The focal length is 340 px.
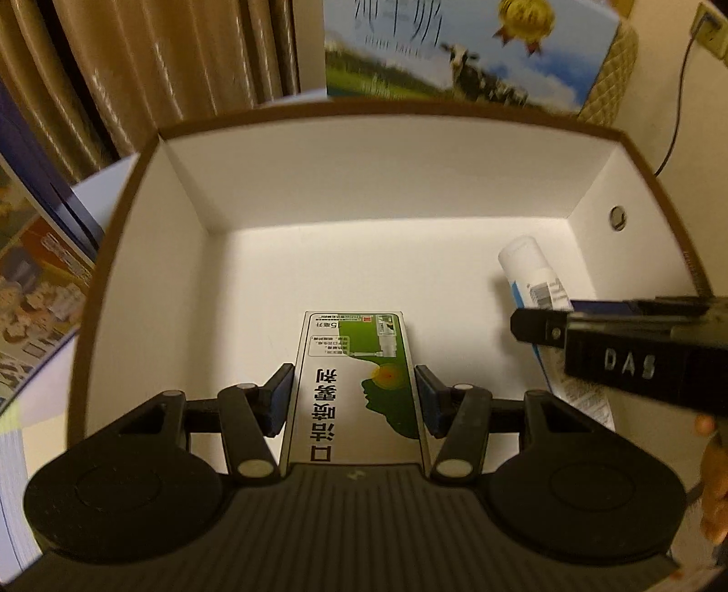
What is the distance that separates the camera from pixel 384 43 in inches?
10.67

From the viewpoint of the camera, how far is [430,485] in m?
0.056

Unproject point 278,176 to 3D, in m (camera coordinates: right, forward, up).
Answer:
(-0.054, 0.223, 0.078)

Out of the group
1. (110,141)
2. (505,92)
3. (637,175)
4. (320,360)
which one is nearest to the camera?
(320,360)

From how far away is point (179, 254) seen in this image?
0.702 ft

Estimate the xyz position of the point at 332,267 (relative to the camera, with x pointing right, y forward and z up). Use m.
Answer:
(-0.018, 0.258, 0.016)

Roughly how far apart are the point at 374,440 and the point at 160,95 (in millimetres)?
1337

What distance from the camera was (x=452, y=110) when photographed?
0.182 m

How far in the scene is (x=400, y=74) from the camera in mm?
293

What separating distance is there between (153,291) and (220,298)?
0.073 meters

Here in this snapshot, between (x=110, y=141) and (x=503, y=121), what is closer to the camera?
(x=503, y=121)

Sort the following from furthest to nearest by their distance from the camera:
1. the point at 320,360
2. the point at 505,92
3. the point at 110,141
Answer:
the point at 110,141
the point at 505,92
the point at 320,360

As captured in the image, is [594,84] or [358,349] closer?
[358,349]

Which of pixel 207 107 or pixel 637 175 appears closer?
pixel 637 175

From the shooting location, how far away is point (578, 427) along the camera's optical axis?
6.9cm

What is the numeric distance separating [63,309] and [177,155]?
0.518 feet

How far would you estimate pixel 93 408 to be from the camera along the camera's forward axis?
0.349ft

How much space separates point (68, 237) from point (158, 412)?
182mm

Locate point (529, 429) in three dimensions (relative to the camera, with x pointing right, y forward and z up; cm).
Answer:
(4.3, 7.0, -3.4)

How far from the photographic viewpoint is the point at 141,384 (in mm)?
150

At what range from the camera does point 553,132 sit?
0.190m

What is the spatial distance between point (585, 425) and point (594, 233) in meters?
0.249

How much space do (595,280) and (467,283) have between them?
12.8cm
